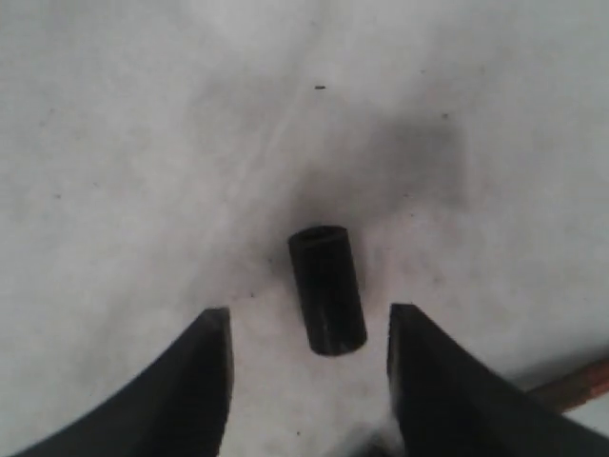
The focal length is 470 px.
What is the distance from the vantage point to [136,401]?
0.07 metres

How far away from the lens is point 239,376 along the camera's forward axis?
158mm

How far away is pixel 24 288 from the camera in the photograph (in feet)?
0.48

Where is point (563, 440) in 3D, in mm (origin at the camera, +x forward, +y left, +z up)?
(62, -34, -30)

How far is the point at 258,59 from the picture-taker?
0.15m

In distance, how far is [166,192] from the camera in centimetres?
15.0

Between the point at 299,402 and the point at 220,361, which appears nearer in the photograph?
the point at 220,361

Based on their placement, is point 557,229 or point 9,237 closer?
point 9,237

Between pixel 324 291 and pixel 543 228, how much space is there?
0.09m

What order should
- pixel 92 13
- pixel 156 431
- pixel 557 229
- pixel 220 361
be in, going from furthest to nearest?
pixel 557 229 > pixel 92 13 > pixel 220 361 > pixel 156 431

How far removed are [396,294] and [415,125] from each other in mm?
59

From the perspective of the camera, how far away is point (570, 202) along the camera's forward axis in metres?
0.17

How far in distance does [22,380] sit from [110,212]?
59 mm

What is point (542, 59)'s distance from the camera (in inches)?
6.50

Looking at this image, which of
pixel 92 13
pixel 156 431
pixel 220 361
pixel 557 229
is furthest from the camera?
pixel 557 229

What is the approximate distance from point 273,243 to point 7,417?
9.9 cm

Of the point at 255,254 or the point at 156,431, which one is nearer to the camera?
the point at 156,431

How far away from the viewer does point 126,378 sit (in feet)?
0.50

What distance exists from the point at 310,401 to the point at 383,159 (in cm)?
8.7

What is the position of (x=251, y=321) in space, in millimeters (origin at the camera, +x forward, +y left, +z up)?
(157, 18, -38)

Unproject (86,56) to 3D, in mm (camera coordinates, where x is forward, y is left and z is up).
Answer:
(144, 66, 46)

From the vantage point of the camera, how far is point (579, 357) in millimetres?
178

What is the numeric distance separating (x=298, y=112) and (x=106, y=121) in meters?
0.06
